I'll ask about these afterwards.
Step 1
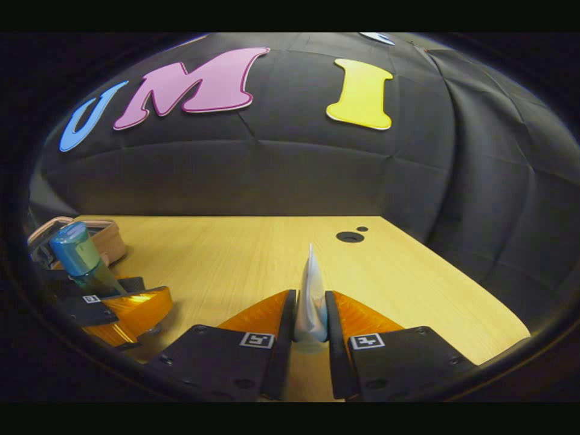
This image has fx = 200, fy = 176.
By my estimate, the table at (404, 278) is 243 millimeters from the camera.
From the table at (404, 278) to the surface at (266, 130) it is 428 millimeters.
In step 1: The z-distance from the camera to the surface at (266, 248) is 331 millimeters.
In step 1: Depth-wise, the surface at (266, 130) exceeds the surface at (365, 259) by 82 millimeters.
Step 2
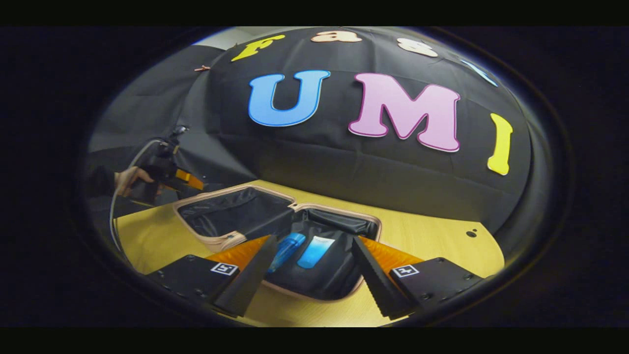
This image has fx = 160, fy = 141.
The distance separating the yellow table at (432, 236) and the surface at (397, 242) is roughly 168 millimeters.
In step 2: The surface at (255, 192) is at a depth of 466 millimeters.
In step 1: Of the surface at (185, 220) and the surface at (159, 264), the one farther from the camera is the surface at (185, 220).
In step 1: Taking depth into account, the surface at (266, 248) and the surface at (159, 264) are 192 millimeters apart.
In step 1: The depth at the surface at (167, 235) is 351 millimeters.
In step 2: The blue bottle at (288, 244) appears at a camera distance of 283 millimeters.
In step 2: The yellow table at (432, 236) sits 381 millimeters from the camera.
